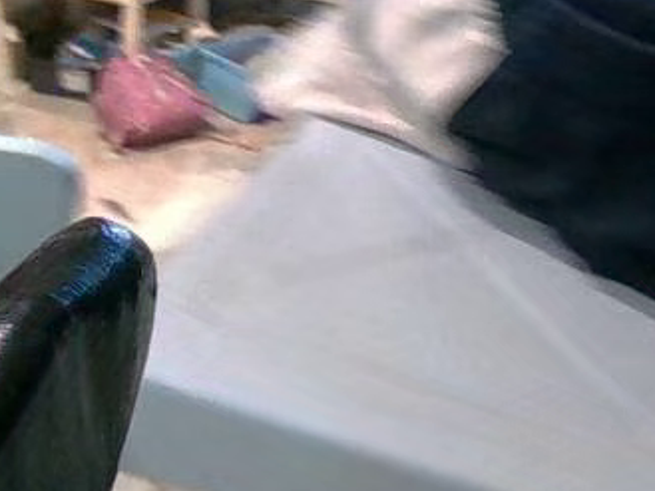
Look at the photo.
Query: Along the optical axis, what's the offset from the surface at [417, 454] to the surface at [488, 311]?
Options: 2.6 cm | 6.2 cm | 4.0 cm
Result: 6.2 cm
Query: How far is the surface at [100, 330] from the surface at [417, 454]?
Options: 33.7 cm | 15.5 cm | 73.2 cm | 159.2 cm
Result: 15.5 cm
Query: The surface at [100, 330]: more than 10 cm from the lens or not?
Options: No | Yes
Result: No
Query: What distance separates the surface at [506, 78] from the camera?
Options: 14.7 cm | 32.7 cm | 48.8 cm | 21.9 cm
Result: 32.7 cm
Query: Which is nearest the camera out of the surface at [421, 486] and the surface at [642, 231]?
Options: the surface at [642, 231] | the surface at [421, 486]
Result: the surface at [421, 486]
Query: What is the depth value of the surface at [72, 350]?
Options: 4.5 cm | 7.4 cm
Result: 7.4 cm
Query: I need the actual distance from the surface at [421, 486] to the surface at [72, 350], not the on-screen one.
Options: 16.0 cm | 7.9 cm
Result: 16.0 cm
